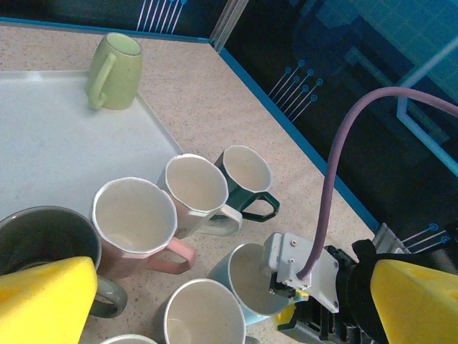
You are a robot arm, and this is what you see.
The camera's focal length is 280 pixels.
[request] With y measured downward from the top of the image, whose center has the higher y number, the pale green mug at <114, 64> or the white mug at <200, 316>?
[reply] the white mug
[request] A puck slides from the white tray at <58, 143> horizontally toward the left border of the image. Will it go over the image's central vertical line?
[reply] no
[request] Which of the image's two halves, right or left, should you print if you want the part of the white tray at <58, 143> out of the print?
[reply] right
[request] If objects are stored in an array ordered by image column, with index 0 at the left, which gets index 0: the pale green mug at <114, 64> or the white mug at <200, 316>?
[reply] the pale green mug
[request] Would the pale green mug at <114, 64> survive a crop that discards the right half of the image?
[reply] yes
